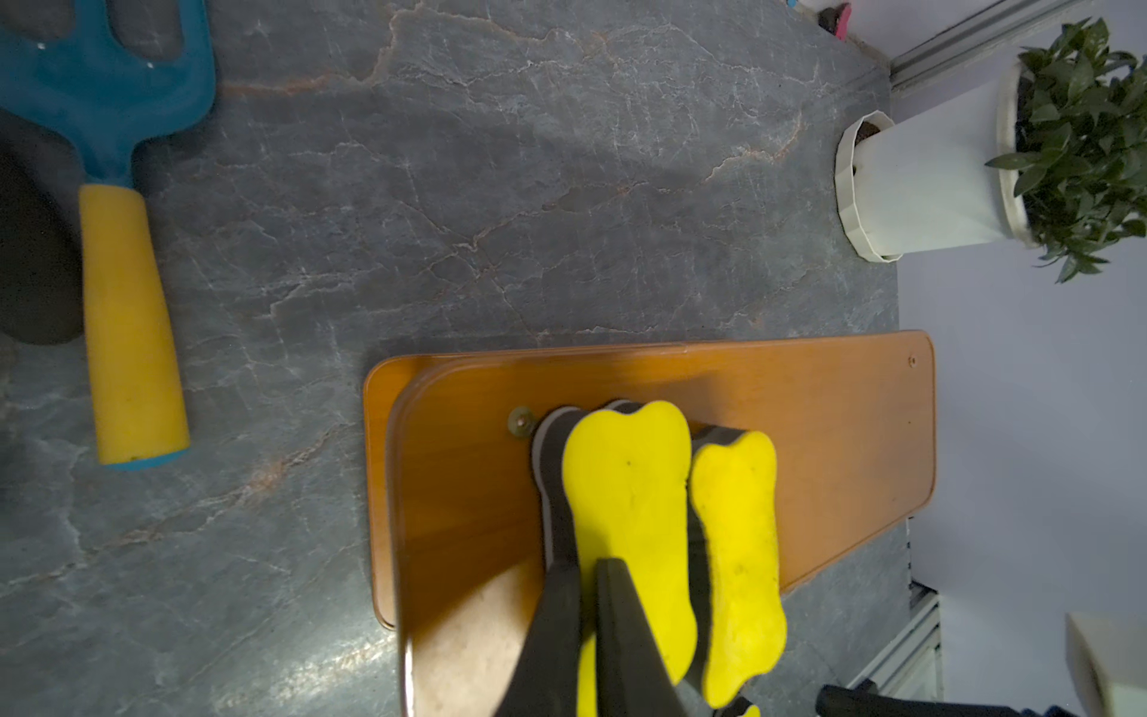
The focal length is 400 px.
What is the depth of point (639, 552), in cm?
9.5
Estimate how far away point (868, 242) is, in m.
0.457
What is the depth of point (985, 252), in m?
0.503
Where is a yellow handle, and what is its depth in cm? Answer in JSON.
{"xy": [133, 369], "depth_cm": 15.1}
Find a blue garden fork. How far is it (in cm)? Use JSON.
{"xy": [137, 88], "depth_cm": 16.0}
